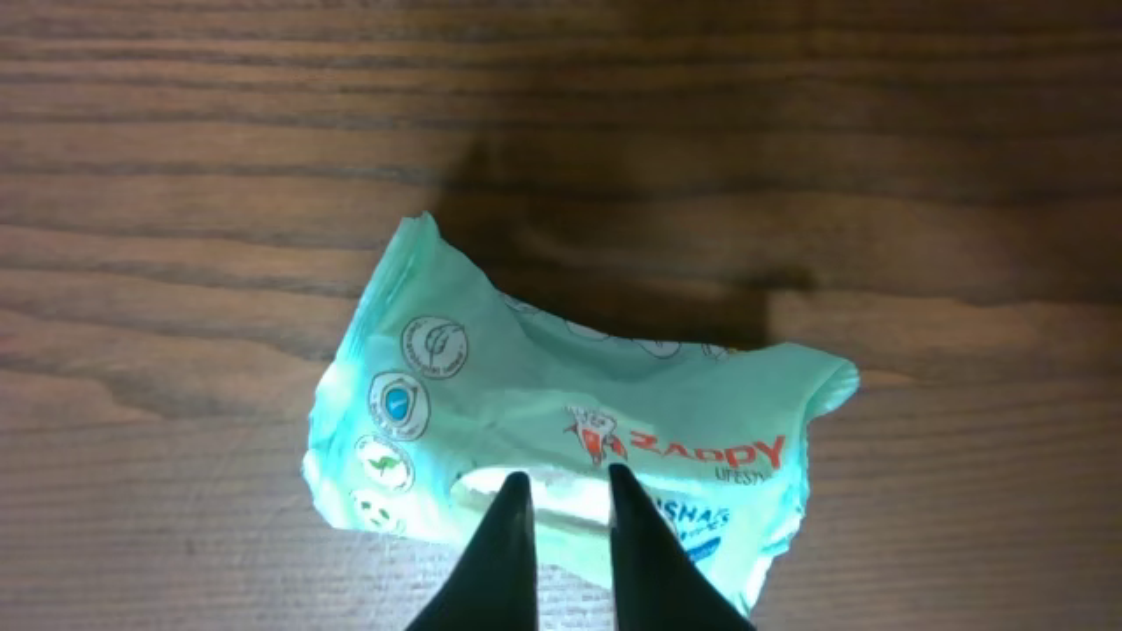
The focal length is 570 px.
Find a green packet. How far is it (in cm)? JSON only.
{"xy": [477, 391], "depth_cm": 11.5}
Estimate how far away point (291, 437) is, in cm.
14.9
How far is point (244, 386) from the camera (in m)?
0.146
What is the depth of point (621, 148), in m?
0.140
